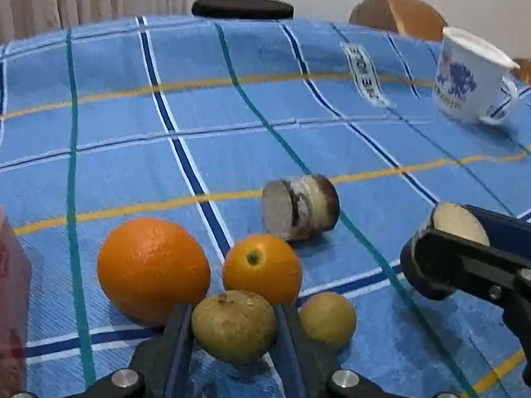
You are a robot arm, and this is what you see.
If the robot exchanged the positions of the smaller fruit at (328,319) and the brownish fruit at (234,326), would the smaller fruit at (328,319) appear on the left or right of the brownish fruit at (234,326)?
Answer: left
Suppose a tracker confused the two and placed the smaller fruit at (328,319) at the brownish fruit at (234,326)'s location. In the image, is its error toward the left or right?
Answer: left
